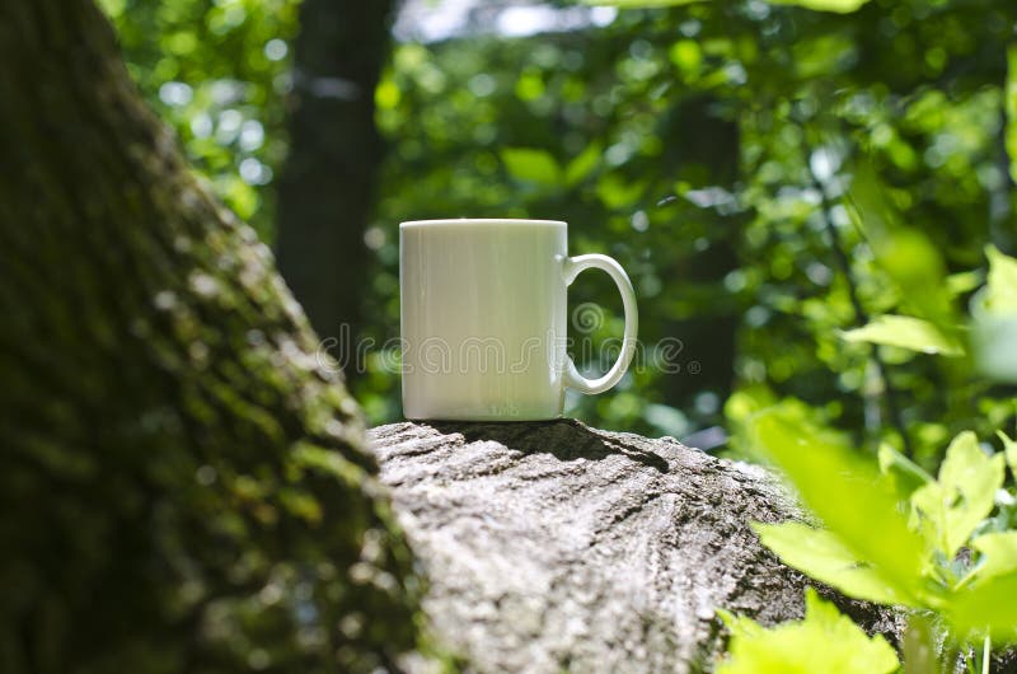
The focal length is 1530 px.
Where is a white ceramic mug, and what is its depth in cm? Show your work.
Pixel: (493, 318)
Edge pixels: (399, 277), (623, 374)
Span in pixels = √((623 - 399)² + (374 - 277)²) = 244 px
True span ≈ 11.9 cm
Distance from the camera = focal length × true span / span in pixels = 1530 × 11.9 / 244 = 74.6 cm
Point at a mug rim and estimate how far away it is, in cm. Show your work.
Pixel: (479, 221)
Edge pixels: (399, 223), (567, 223)
Span in pixels = 567 - 399 = 168 px
True span ≈ 8.1 cm
Distance from the camera = focal length × true span / span in pixels = 1530 × 8.1 / 168 = 73.8 cm
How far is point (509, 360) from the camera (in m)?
0.749
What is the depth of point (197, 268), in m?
0.456
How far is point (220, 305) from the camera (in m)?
0.458
